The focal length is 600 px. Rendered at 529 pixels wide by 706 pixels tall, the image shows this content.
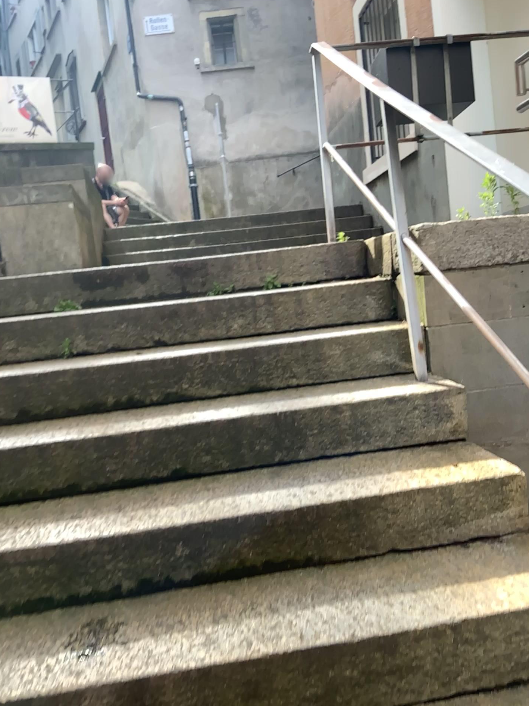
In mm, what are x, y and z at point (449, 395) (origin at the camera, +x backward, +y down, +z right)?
(-1856, 131, 571)

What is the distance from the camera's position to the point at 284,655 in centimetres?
120

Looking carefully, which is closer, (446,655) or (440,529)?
(446,655)

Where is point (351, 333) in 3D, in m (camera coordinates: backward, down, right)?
(-2.13, -0.07, 0.31)

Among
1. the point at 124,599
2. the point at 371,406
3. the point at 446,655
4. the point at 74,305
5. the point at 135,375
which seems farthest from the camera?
the point at 74,305

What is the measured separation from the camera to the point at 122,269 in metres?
2.63

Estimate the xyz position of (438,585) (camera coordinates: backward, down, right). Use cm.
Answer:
(-136, 52, 39)

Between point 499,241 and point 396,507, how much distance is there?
1095 millimetres

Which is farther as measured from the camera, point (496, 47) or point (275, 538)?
point (496, 47)

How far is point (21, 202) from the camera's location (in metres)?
3.95

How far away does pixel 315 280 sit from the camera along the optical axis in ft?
8.52

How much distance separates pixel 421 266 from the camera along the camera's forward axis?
1.92 metres

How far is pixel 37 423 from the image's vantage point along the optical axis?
1.92m

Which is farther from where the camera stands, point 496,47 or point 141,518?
point 496,47

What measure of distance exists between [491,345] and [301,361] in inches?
27.7

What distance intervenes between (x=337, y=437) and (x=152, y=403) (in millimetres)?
655

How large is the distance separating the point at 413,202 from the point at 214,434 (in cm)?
337

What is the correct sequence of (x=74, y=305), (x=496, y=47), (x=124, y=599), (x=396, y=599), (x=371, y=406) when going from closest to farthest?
(x=396, y=599) → (x=124, y=599) → (x=371, y=406) → (x=74, y=305) → (x=496, y=47)

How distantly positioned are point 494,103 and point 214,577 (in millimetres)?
3748

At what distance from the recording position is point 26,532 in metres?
1.49

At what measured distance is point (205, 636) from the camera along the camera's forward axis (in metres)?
1.25

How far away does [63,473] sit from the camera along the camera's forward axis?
1.74 metres

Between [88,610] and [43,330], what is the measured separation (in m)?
1.19
